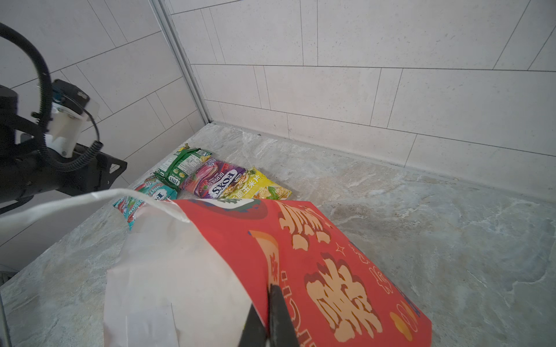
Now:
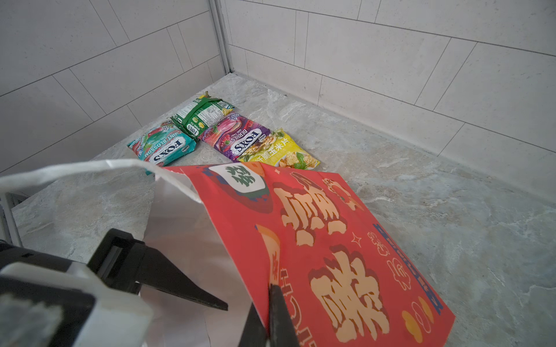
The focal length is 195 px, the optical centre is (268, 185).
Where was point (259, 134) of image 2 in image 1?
[235, 175]
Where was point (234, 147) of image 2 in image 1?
[211, 190]
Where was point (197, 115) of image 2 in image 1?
[177, 167]
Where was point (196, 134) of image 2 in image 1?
[177, 184]
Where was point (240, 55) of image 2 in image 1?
[216, 107]
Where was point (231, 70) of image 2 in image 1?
[210, 120]
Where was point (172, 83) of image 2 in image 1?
[155, 141]
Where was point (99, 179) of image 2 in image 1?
[86, 243]
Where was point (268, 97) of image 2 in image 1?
[243, 139]
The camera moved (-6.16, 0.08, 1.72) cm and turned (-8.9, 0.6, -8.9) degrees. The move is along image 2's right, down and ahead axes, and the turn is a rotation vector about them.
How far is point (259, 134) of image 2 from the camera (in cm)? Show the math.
Same point in image 1: (235, 175)
Lens distortion: small
Corrected for the turn = (235, 175) rotated by (8.9, -0.6, 8.9) degrees = (237, 139)
Parallax in x = 237 − 259 = -22 px
Pixels from centre = 237 − 268 = -31 px
Depth = (focal length × move right − pixels from centre × move ahead) ÷ parallax = (195 × (-6.16) − (-31) × 1.72) ÷ (-22) = (-1201.2 − (-53.32)) ÷ (-22) = -1147.88 ÷ (-22) = 52.2 cm
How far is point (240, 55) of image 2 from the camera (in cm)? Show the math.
Same point in image 1: (216, 107)
Lens distortion: small, but non-square pixels can throw off triangulation
Depth by eye ≈ 72.0 cm
